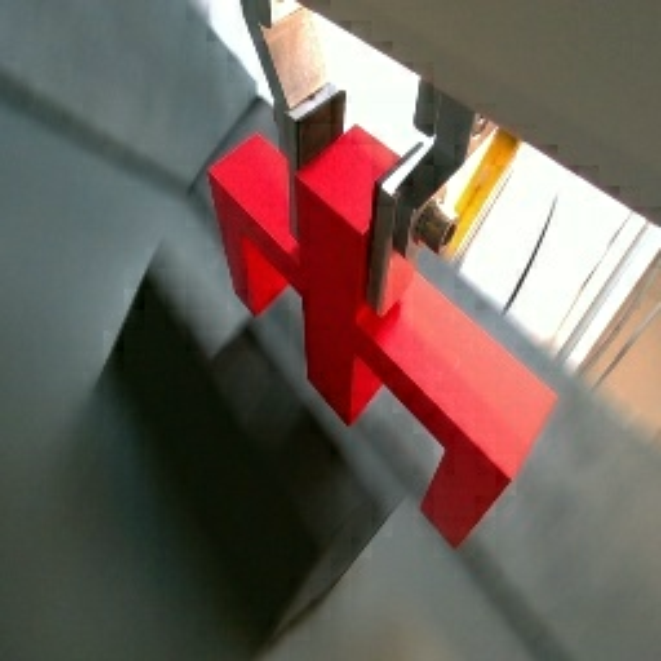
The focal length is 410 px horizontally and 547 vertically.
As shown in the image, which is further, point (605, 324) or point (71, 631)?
point (605, 324)

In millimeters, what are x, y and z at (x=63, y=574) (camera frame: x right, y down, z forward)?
(-77, 53, 118)

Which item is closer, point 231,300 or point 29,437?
point 29,437

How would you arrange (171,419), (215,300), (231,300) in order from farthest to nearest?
(231,300) > (215,300) > (171,419)

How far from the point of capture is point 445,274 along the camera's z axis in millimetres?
462

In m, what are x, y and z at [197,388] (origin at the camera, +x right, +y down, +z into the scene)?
(-0.049, 0.016, 0.159)

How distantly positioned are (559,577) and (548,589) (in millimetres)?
13

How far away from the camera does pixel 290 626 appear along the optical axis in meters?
0.159

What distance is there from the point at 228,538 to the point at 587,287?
20.02 inches

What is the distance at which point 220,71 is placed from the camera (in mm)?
554

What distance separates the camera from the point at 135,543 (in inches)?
5.53

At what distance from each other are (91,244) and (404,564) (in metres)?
0.256

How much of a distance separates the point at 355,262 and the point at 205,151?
1.529 feet

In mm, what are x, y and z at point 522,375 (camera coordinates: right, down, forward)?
(69, 11, 138)

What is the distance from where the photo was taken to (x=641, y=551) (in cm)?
32.5

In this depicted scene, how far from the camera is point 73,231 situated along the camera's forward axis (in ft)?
0.865

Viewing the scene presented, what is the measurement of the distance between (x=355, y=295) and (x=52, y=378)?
0.128 meters

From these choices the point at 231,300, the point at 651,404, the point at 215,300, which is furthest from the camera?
the point at 651,404

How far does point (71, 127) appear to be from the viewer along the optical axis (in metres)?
0.381

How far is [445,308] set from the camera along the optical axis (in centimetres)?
15.1

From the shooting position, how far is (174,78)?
0.486 m

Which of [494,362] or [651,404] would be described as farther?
[651,404]

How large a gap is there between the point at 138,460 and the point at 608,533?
362 mm
